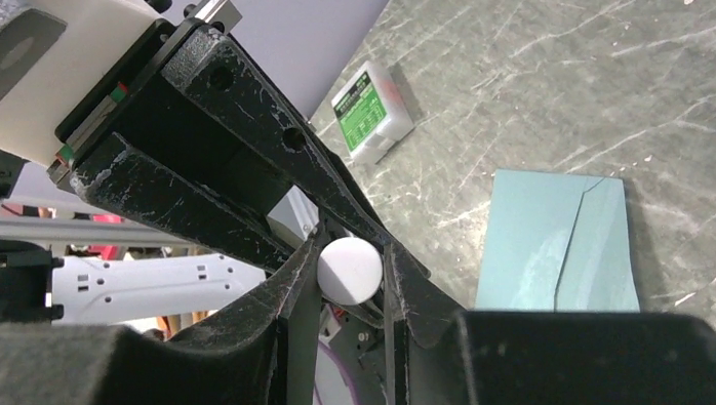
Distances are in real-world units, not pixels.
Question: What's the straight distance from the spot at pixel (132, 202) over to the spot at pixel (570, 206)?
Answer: roughly 375 mm

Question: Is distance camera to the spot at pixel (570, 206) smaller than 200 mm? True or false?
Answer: false

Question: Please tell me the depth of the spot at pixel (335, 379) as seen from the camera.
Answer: roughly 618 mm

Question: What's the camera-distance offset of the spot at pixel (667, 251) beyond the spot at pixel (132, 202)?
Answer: roughly 207 mm

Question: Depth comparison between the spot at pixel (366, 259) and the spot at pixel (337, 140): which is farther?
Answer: the spot at pixel (337, 140)

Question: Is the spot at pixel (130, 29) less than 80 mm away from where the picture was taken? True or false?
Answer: false

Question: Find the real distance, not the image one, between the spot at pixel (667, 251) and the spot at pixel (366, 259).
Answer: roughly 327 mm

